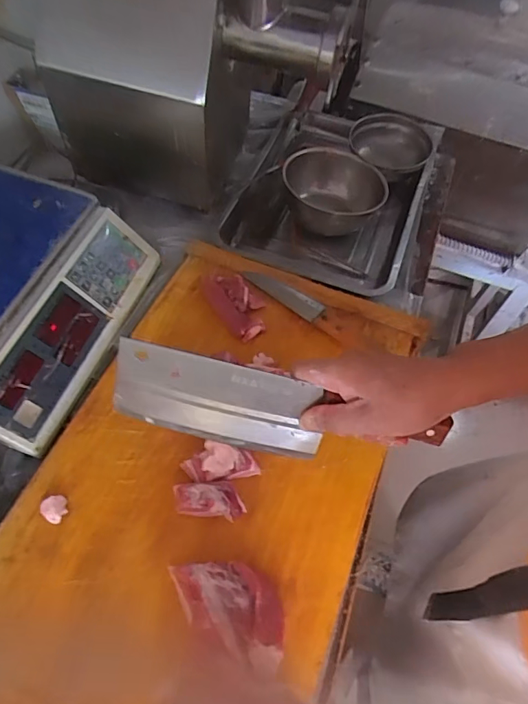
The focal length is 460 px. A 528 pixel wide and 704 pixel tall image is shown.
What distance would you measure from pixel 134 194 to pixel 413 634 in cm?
78.7

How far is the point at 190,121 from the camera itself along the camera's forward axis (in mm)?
657

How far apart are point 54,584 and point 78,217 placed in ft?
1.44

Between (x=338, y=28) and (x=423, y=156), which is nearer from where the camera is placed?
(x=338, y=28)

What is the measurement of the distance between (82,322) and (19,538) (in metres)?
0.27

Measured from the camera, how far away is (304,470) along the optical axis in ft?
1.74

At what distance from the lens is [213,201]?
2.680 feet

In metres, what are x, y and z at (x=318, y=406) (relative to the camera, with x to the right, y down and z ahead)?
(0.048, 0.048, 0.413)

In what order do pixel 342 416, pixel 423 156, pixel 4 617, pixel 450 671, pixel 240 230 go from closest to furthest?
pixel 342 416
pixel 4 617
pixel 450 671
pixel 240 230
pixel 423 156

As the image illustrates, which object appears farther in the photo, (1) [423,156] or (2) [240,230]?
(1) [423,156]

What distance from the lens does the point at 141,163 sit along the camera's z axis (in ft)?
2.40

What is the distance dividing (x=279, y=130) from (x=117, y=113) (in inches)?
13.32

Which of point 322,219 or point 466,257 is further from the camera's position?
point 466,257

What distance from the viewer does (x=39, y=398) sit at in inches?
21.88

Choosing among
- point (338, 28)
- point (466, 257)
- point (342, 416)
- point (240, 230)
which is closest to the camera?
point (342, 416)

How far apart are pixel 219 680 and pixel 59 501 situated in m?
0.24

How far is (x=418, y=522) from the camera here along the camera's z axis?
30.22 inches

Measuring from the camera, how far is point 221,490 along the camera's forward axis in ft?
1.62

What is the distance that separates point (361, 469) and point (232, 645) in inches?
8.72

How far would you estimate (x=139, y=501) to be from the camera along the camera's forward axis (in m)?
0.51

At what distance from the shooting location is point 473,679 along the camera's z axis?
0.46m

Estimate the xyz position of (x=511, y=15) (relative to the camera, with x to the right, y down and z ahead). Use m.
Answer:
(0.621, -0.845, 1.171)

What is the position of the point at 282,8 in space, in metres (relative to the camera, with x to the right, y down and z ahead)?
(0.022, -0.426, 0.576)
